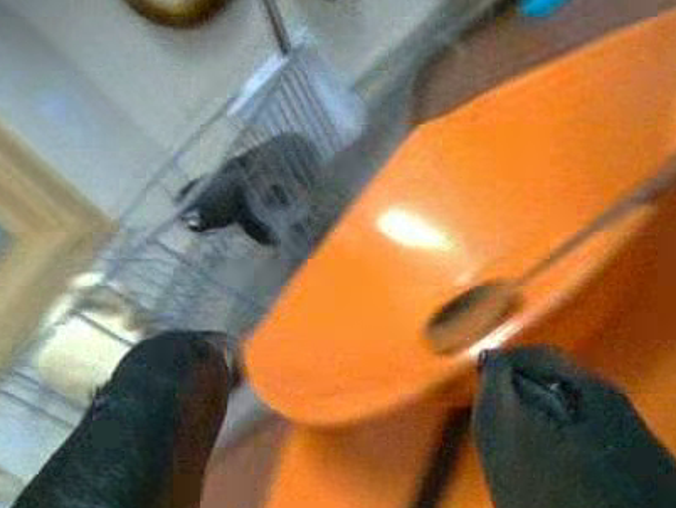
Query: what's the real distance point (x=525, y=312) to point (x=2, y=461)
Report lengths in mm. Tell me briefly.
Result: Straight line: 496 mm.
Query: What's the camera depth reading for point (x=253, y=338), in mm? Tell me briefly.
Result: I'd say 302 mm.
Query: Need depth of point (x=525, y=312) from the camera. Report lengths in mm. Tell me briefly.
Result: 174 mm, roughly.
Query: At what distance from the camera does point (x=478, y=41) appear, in mm? Tell me briefly.
Result: 654 mm, roughly.
Query: Depth to point (x=337, y=333), please. Report lengths in mm. Tell me briefly.
Result: 306 mm.
Query: Which is farther away in this picture, point (x=389, y=227) or point (x=100, y=362)? Tell me briefly.
Result: Point (x=100, y=362) is the farther one.
Query: How far away from the viewer does point (x=2, y=461) sit, in mm? Tell me briefly.
Result: 519 mm or so.
Query: what is distance between point (x=478, y=41) and point (x=100, y=362)
Report lengths in mm. Tell me briefly.
Result: The distance is about 444 mm.
